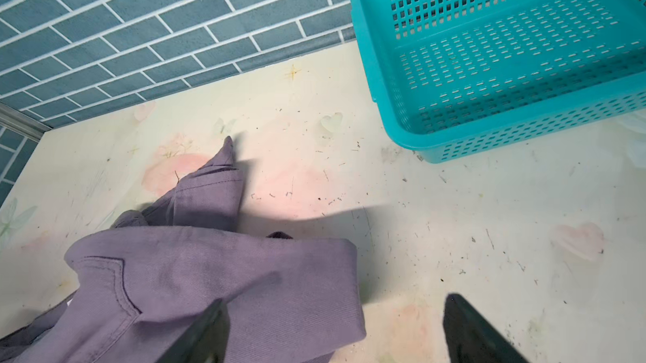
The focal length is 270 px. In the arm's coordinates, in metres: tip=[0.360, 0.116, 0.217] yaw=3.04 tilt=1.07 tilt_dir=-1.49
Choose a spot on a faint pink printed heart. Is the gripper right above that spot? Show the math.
Faint pink printed heart: pixel (581, 240)
Going straight down, the gripper lands at: (398, 327)
Offset right in the picture ~ 0.173 m
Offset up in the picture ~ 0.062 m
Picture right, in the arm's axes = (cos(yaw), sin(yaw)) = (cos(3.04), sin(3.04)) = (-0.995, 0.101)
Picture up, in the arm's axes = (-sin(yaw), cos(yaw)) = (-0.101, -0.995)
Move = offset right * picture right + offset up * picture up = 0.173 * (-0.995, 0.101) + 0.062 * (-0.101, -0.995) = (-0.178, -0.044) m
Target = tip + move = (0.360, 0.116) + (-0.178, -0.044) = (0.182, 0.072) m
Length of the move = sqrt((-0.178)**2 + (-0.044)**2) = 0.183 m
Lined up (within 0.02 m)? 0.183 >= 0.02, so no
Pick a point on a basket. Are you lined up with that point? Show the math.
Basket: pixel (538, 26)
Going straight down, the gripper lands at: (398, 327)
Offset right in the picture ~ 0.228 m
Offset up in the picture ~ 0.321 m
Picture right, in the arm's axes = (cos(yaw), sin(yaw)) = (cos(3.04), sin(3.04)) = (-0.995, 0.101)
Picture up, in the arm's axes = (-sin(yaw), cos(yaw)) = (-0.101, -0.995)
Move = offset right * picture right + offset up * picture up = 0.228 * (-0.995, 0.101) + 0.321 * (-0.101, -0.995) = (-0.259, -0.296) m
Target = tip + move = (0.360, 0.116) + (-0.259, -0.296) = (0.101, -0.180) m
Length of the move = sqrt((-0.259)**2 + (-0.296)**2) = 0.393 m
Lined up (within 0.02 m)? 0.393 >= 0.02, so no
